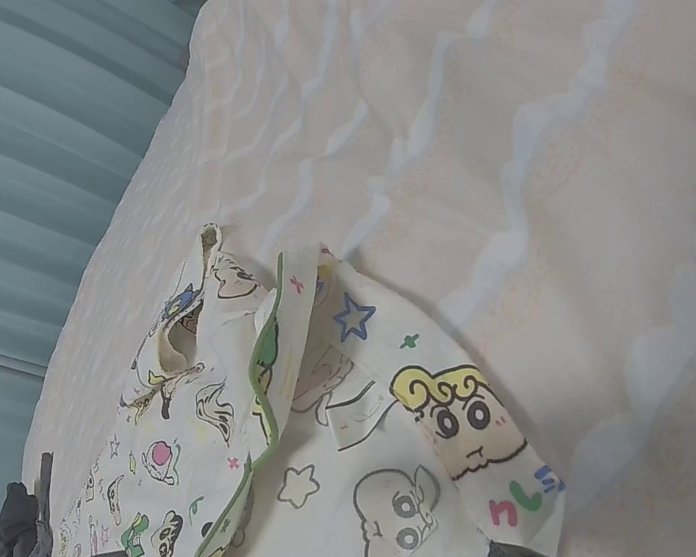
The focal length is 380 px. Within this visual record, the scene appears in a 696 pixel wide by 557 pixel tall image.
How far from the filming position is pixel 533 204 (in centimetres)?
13.8

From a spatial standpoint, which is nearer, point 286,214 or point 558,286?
point 558,286

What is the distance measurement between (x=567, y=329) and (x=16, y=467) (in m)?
2.33

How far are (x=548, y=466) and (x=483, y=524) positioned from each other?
2.7cm

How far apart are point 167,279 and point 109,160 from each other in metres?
1.18

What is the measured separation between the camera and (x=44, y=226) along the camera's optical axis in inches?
46.57

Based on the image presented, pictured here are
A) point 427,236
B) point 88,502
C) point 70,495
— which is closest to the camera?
point 427,236

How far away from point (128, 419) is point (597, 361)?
383 millimetres

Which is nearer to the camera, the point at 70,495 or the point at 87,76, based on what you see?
the point at 70,495

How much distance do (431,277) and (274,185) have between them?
17.8cm

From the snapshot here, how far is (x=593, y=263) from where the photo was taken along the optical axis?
4.51 inches

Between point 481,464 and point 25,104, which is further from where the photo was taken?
point 25,104

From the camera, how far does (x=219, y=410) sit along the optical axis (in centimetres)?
19.7

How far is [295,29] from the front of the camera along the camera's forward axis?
32.8 cm

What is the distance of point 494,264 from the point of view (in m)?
0.15

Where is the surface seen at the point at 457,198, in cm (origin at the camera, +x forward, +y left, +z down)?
(17.0, -4.8, -3.6)

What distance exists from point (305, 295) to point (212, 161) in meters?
0.33

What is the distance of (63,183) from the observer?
1.18 metres

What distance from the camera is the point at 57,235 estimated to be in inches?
48.13

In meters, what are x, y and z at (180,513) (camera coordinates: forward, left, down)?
(0.203, 0.110, 0.152)

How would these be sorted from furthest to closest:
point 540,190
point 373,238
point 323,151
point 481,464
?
point 323,151
point 373,238
point 540,190
point 481,464

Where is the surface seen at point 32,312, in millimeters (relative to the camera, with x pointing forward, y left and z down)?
(1237, 1276, 77)

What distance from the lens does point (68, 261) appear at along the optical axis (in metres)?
1.27
